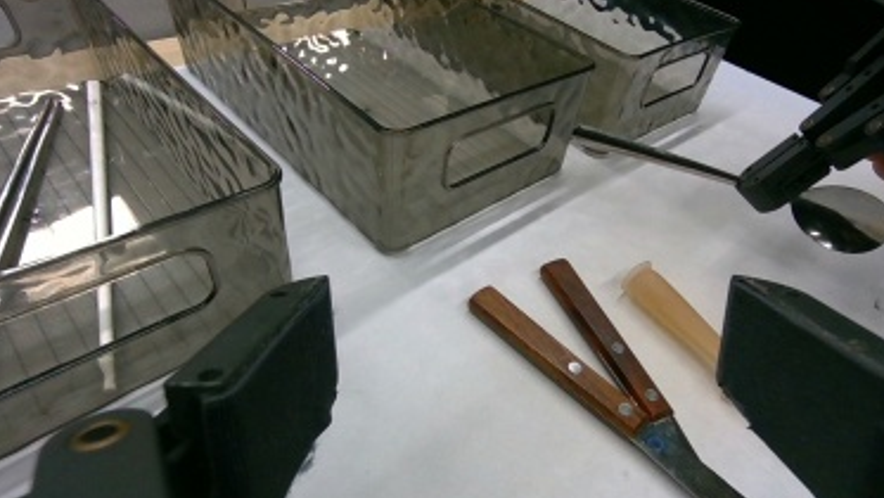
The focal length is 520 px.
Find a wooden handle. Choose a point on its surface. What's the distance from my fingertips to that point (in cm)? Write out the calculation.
Where the fingertips would meet: at (531, 302), depth ~ 11.4 cm
Wooden handle: at (494, 309), depth ~ 24.9 cm
Ahead = object depth - fingertip depth = 24.9 - 11.4 = 13.5 cm
Right of the fingertips ~ -0.7 cm
Down from the fingertips ~ 1.2 cm
Straight-line distance = sqrt(ahead**2 + right**2 + down**2) = sqrt(13.5**2 + (-0.7)**2 + 1.2**2) = 13.6 cm
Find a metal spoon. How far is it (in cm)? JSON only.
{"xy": [844, 219], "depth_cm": 28.5}
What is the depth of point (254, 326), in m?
0.077
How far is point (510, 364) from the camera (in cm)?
24.0
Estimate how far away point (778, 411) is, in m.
0.082
